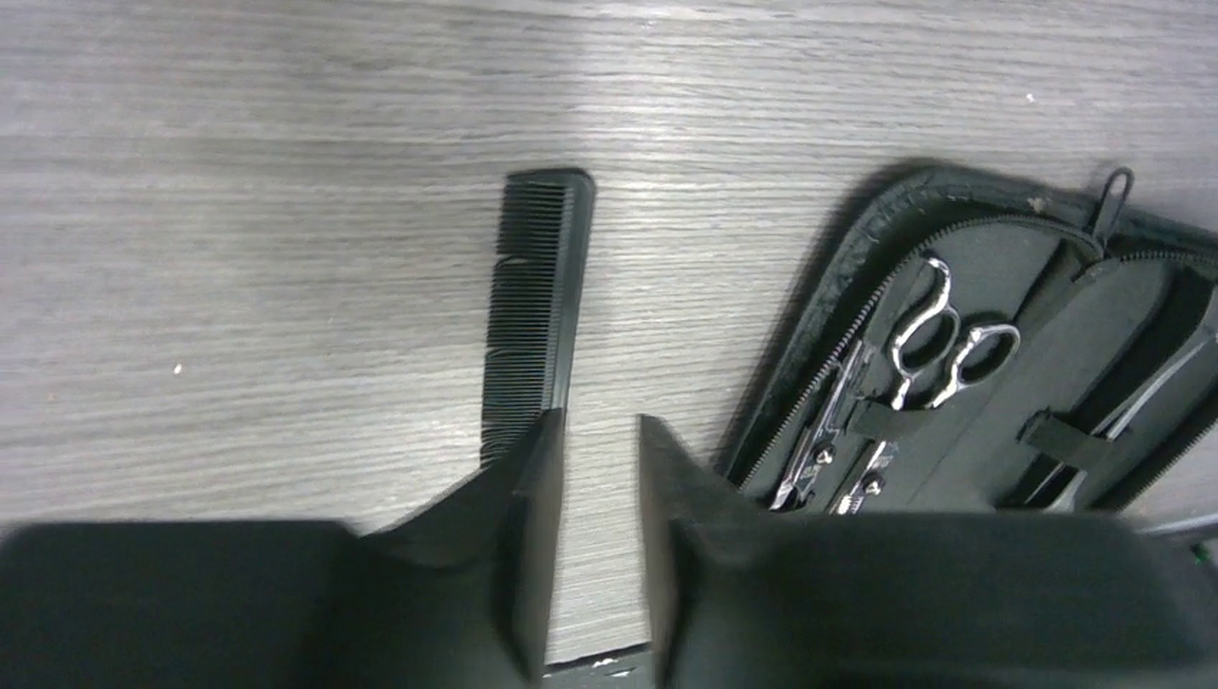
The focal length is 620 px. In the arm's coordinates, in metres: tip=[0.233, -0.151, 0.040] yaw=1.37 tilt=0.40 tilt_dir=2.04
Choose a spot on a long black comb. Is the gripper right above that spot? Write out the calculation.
Long black comb: pixel (547, 194)
Spot straight below the gripper: (565, 356)
Gap right in the image ≈ -0.003 m
Gap up in the image ≈ 0.047 m
Image right, in the arm's axes = (cos(yaw), sin(yaw)) = (cos(1.37), sin(1.37)) = (0.199, 0.980)
Image up, in the arm's axes = (-sin(yaw), cos(yaw)) = (-0.980, 0.199)
Move = gap right * image right + gap up * image up = -0.003 * (0.199, 0.980) + 0.047 * (-0.980, 0.199) = (-0.047, 0.006) m
Target = tip + move = (0.233, -0.151) + (-0.047, 0.006) = (0.186, -0.145) m
Distance to move = sqrt((-0.047)^2 + 0.006^2) = 0.047 m
Lined up (within 0.02 m)? 0.047 >= 0.02, so no
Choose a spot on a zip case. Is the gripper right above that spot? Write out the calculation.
Zip case: pixel (991, 381)
Spot straight below the gripper: (565, 356)
Gap right in the image ≈ 0.160 m
Gap up in the image ≈ -0.042 m
Image right, in the arm's axes = (cos(yaw), sin(yaw)) = (cos(1.37), sin(1.37)) = (0.199, 0.980)
Image up, in the arm's axes = (-sin(yaw), cos(yaw)) = (-0.980, 0.199)
Move = gap right * image right + gap up * image up = 0.160 * (0.199, 0.980) + (-0.042) * (-0.980, 0.199) = (0.073, 0.148) m
Target = tip + move = (0.233, -0.151) + (0.073, 0.148) = (0.306, -0.003) m
Distance to move = sqrt(0.073^2 + 0.148^2) = 0.165 m
Lined up (within 0.02 m)? 0.165 >= 0.02, so no
